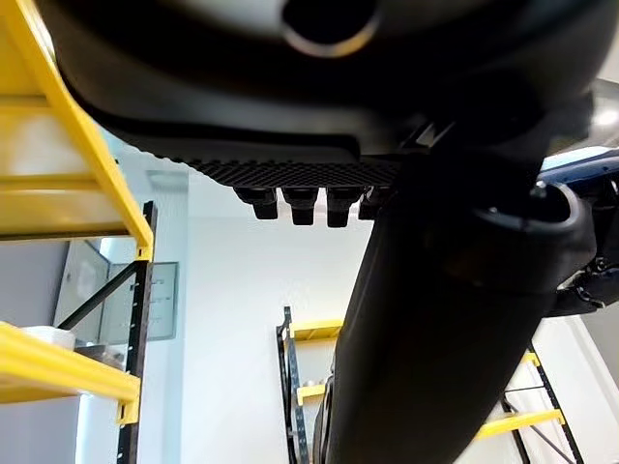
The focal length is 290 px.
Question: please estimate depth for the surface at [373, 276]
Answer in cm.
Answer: About 6.4 centimeters.

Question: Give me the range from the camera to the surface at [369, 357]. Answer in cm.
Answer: About 6.4 centimeters.

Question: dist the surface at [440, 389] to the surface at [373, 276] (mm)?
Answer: About 27 millimeters.

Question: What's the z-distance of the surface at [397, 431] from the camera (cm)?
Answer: About 6.9 centimeters.

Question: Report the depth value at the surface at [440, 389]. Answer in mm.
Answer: About 62 millimeters.

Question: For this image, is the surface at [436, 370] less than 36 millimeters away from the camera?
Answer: No.

